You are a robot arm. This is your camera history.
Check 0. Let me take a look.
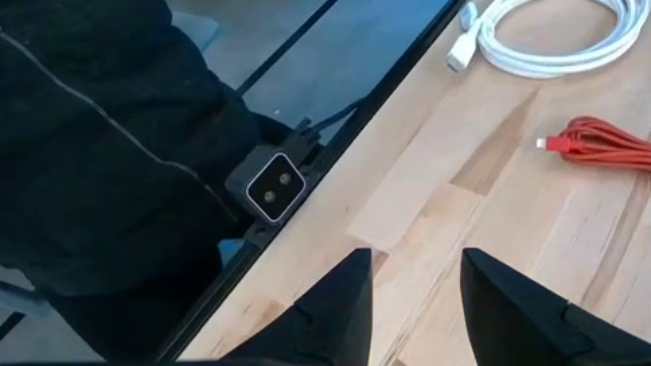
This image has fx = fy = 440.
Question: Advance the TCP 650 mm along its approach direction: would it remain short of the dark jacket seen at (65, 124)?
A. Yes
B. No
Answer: B

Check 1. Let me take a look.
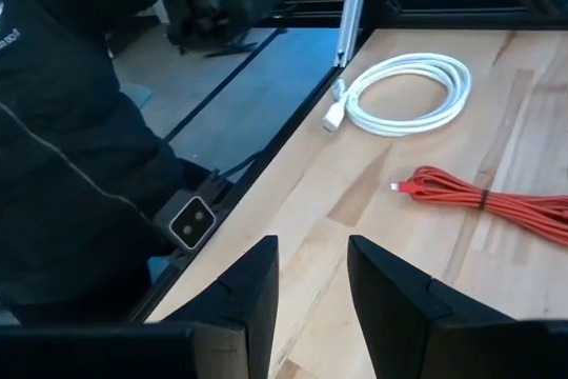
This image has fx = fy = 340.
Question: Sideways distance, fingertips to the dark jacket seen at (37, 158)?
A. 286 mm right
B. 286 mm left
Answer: B

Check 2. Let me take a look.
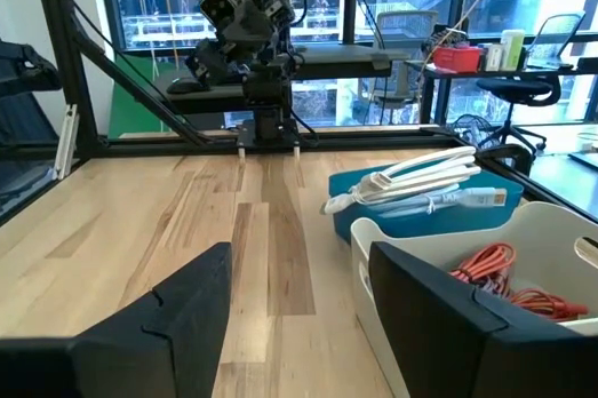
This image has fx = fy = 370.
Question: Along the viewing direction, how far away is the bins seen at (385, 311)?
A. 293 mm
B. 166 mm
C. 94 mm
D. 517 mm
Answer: C

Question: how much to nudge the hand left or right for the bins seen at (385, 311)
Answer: 18 mm right

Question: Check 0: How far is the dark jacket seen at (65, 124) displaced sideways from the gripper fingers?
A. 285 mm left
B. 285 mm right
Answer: A

